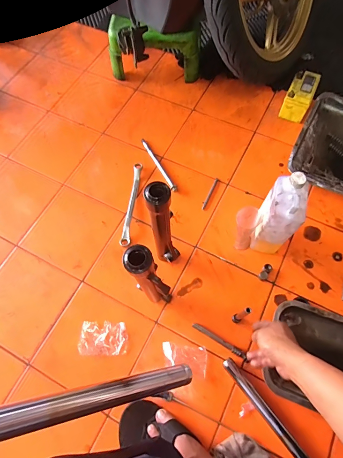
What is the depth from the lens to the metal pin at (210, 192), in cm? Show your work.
Edges: (217, 178), (202, 210)
Physical span across the view ≈ 9.3 cm
Span in pixels = √((217 - 202)² + (210 - 178)²) = 35 px
Focal length ≈ 290 px
Distance = focal length · physical span / span in pixels = 290 · 9.3 / 35 = 77.1 cm
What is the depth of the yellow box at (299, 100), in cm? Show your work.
Edges: (309, 71), (289, 121)
Physical span across the view ≈ 15.5 cm
Span in pixels = √((309 - 289)² + (121 - 71)²) = 54 px
Distance = focal length · physical span / span in pixels = 290 · 15.5 / 54 = 83.2 cm
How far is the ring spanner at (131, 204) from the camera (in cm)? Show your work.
Edges: (137, 163), (124, 247)
Physical span across the view ≈ 22.2 cm
Span in pixels = √((137 - 124)² + (247 - 163)²) = 85 px
Distance = focal length · physical span / span in pixels = 290 · 22.2 / 85 = 75.7 cm
